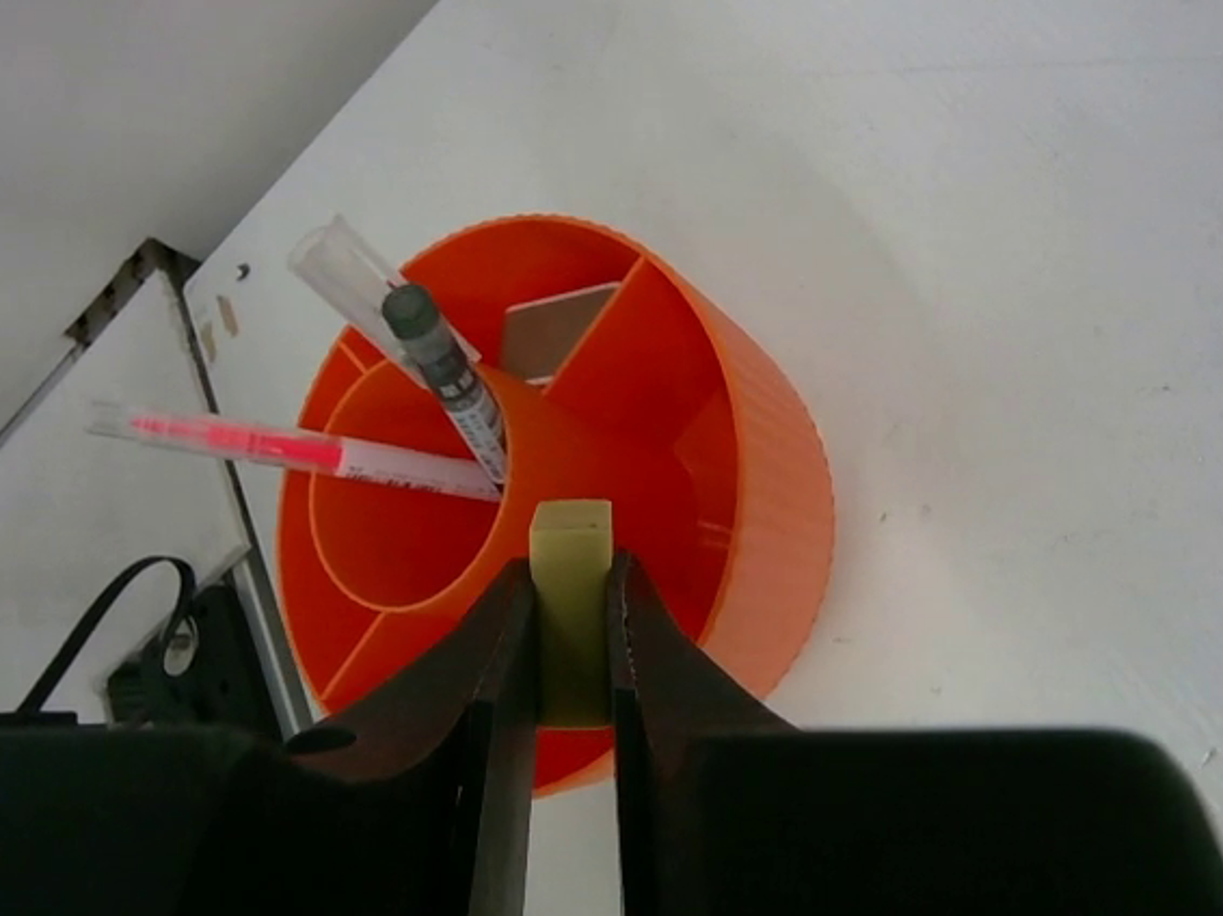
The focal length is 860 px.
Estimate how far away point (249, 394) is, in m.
0.423
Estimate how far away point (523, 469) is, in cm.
18.2
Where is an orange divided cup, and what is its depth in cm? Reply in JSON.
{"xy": [670, 420], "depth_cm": 25.4}
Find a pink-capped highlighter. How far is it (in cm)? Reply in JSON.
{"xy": [204, 435], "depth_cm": 18.9}
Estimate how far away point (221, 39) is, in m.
0.413
